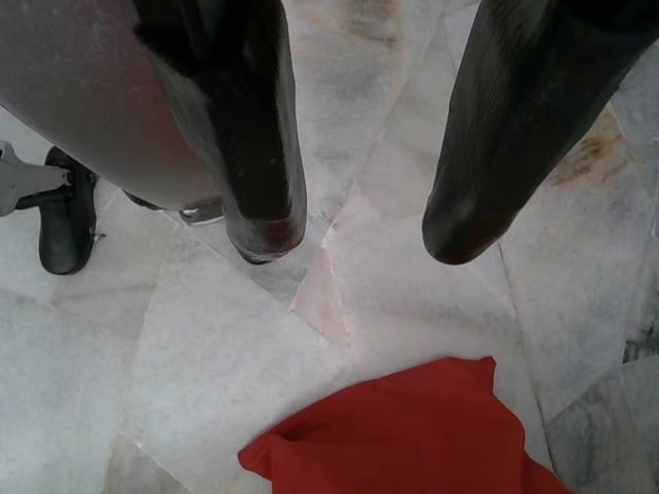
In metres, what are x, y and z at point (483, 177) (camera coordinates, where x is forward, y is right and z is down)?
(0.068, 0.026, -0.013)

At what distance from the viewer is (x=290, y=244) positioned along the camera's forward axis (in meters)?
0.094

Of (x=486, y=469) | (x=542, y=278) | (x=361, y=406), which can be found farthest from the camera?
(x=542, y=278)

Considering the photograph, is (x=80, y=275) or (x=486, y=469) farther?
(x=80, y=275)

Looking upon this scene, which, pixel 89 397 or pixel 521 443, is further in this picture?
pixel 89 397

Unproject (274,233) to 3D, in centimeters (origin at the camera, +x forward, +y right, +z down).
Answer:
(8.3, -1.2, -0.4)

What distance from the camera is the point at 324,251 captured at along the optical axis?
24.04 inches

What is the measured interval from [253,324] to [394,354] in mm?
214

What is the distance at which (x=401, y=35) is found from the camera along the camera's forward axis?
2.106 feet

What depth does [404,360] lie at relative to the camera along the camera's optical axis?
60.3 cm

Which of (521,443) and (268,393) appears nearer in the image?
(521,443)

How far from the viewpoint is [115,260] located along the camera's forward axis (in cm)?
59.0

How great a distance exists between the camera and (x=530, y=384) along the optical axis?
24.17 inches

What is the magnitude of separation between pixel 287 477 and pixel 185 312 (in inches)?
10.66

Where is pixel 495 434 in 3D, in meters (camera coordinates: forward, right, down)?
(0.431, 0.176, 0.196)

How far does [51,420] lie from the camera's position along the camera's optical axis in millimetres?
572

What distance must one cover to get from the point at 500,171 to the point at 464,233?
0.022 meters

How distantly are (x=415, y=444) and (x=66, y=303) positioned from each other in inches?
20.27

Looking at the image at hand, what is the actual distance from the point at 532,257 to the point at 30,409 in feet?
2.548

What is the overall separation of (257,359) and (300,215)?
540mm

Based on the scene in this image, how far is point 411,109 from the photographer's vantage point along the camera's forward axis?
2.077ft

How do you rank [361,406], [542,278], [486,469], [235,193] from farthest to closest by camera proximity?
[542,278], [361,406], [486,469], [235,193]

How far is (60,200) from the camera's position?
54.9cm
